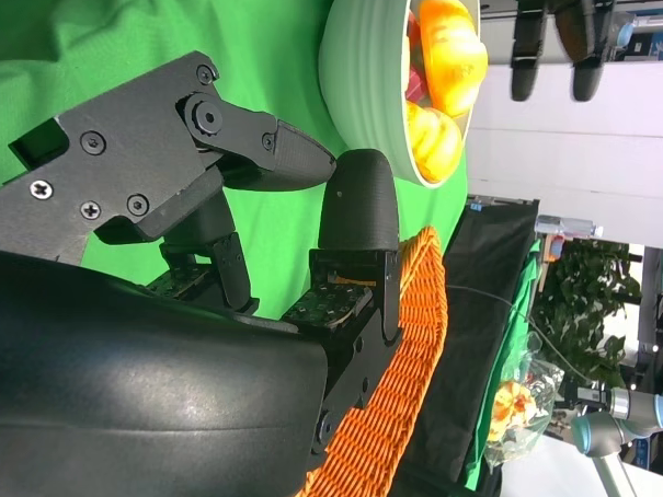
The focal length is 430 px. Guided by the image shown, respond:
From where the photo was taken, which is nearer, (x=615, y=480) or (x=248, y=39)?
(x=248, y=39)

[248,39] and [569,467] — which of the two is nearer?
[248,39]

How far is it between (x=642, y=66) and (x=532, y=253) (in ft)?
4.584

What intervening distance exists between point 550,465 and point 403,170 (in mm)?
1890

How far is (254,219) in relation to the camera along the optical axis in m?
0.310

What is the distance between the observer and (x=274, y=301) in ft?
1.131

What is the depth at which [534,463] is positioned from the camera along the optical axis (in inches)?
68.73

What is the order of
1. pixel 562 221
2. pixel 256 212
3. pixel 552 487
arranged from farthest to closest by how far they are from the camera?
pixel 552 487
pixel 562 221
pixel 256 212

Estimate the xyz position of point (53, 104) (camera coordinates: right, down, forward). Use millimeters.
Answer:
(-121, -63, 184)

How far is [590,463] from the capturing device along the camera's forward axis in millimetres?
1690

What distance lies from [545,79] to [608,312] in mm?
3236

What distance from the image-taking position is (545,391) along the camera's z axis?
97.8cm

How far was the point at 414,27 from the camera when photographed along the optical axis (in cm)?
37.6

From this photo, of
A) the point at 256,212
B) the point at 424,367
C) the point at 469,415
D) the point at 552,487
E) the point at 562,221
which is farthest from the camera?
the point at 552,487

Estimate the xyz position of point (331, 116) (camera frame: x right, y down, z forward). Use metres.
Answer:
(0.000, -0.107, 0.346)

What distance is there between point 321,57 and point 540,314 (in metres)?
4.785

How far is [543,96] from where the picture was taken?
2186 millimetres

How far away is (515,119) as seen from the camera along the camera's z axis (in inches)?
91.67

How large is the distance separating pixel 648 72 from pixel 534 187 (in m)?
0.820

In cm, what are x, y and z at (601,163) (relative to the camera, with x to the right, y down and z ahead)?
(147.5, -46.5, 230.8)

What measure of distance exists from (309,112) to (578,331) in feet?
15.682

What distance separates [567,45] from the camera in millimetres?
400

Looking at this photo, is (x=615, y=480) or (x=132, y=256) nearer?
(x=132, y=256)
